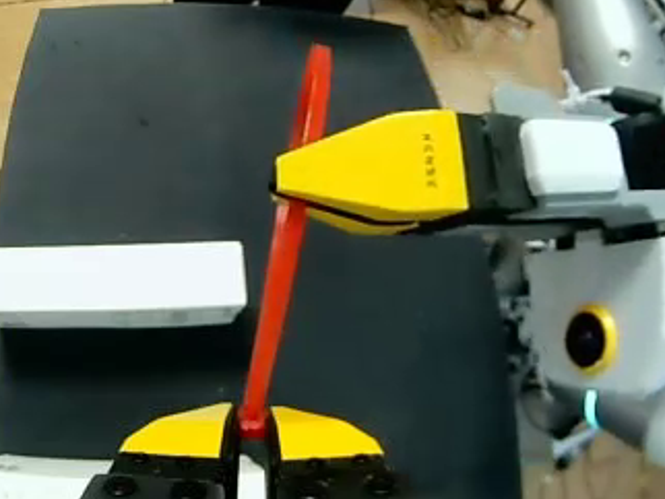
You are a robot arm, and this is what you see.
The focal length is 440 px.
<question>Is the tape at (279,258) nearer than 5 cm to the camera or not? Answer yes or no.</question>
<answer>No.</answer>
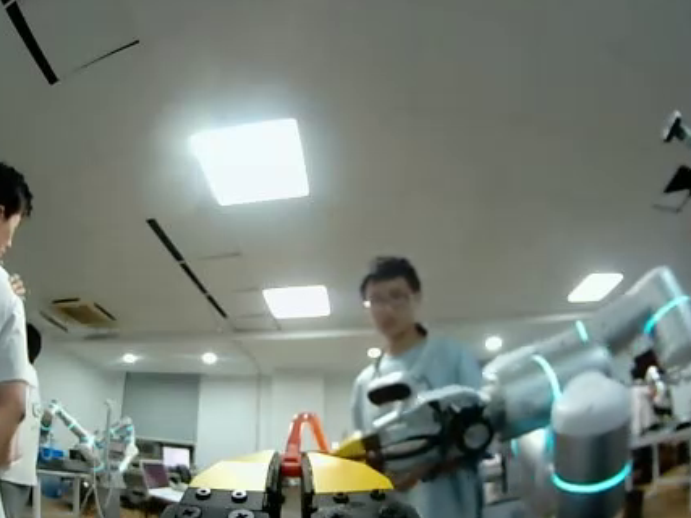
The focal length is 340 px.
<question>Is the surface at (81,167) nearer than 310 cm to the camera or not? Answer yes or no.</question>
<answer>Yes.</answer>
